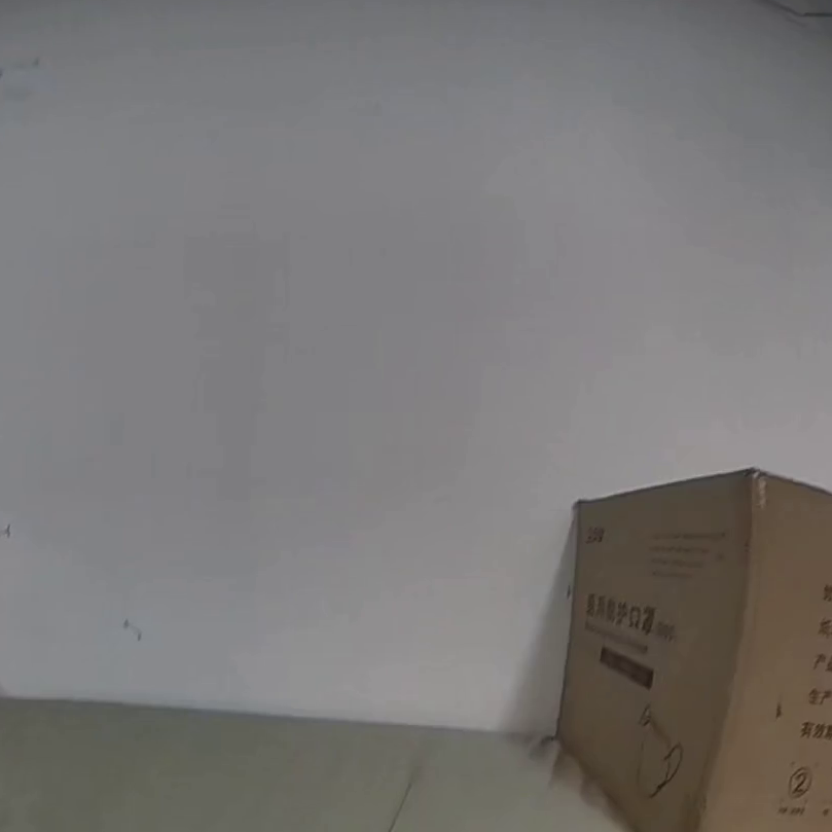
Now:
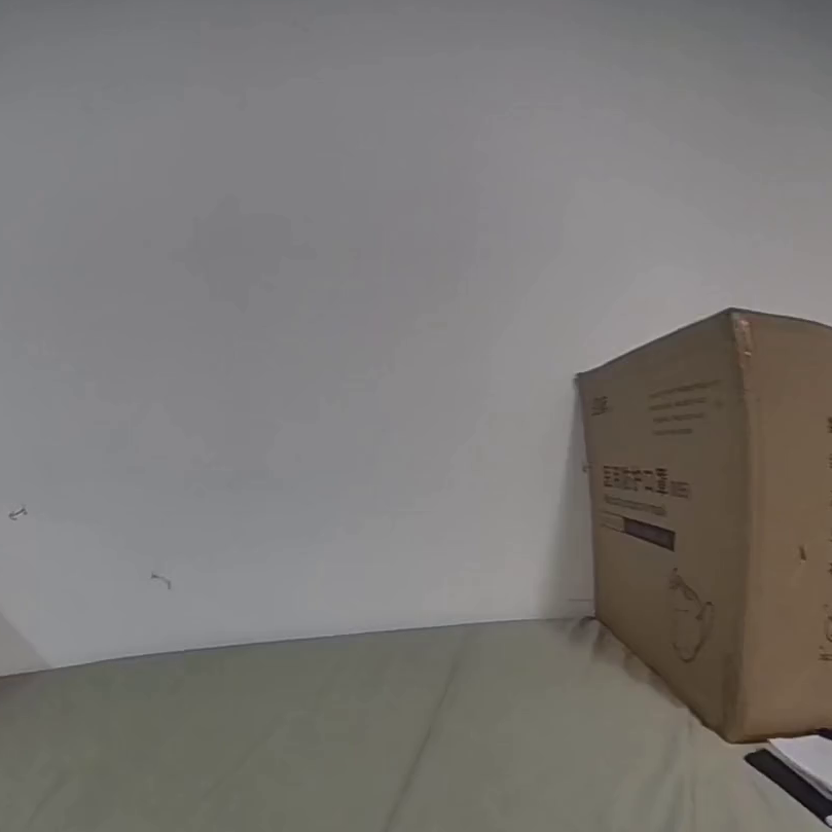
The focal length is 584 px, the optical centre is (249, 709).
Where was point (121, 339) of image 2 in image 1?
[143, 380]
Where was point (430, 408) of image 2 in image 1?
[431, 509]
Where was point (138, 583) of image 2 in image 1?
[109, 628]
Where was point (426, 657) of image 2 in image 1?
[387, 755]
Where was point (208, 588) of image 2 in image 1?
[178, 647]
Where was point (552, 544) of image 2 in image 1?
[525, 661]
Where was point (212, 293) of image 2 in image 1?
[242, 354]
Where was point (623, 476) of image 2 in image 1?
[609, 608]
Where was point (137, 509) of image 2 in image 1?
[123, 554]
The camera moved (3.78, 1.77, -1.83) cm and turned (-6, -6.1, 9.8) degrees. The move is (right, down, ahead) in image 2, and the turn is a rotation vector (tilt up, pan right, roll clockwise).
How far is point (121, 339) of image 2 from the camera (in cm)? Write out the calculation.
In image 1: (143, 380)
Lens distortion: too large to triangulate
Estimated depth ≈ 109.1 cm
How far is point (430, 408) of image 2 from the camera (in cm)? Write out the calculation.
In image 1: (431, 509)
Lens distortion: too large to triangulate
Estimated depth ≈ 103.2 cm
